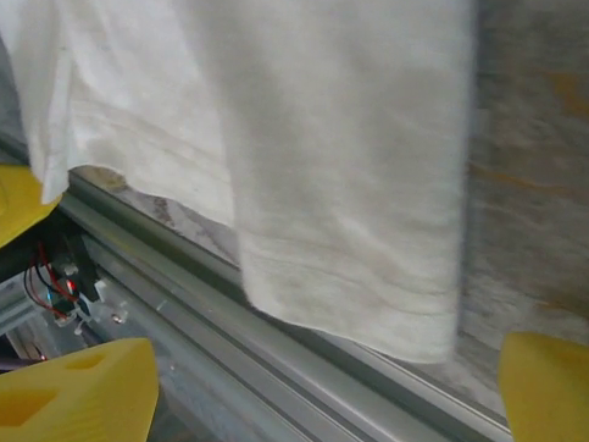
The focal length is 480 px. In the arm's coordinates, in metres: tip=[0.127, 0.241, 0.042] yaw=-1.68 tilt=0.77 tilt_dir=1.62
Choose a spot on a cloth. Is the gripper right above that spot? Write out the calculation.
Cloth: at (254, 49)
Where the gripper would land: (406, 286)
Error right in the picture ~ -0.050 m
Error up in the picture ~ 0.045 m
Picture right, in the arm's axes = (cos(yaw), sin(yaw)) = (cos(-1.68), sin(-1.68)) = (-0.109, -0.994)
Picture up, in the arm's axes = (-sin(yaw), cos(yaw)) = (0.994, -0.109)
Move = error right * picture right + error up * picture up = -0.050 * (-0.109, -0.994) + 0.045 * (0.994, -0.109) = (0.050, 0.045) m
Target = tip + move = (0.127, 0.241) + (0.050, 0.045) = (0.177, 0.286) m
Distance to move = sqrt(0.050**2 + 0.045**2) = 0.067 m
Lined up (within 0.02 m)? 0.067 >= 0.02, so no
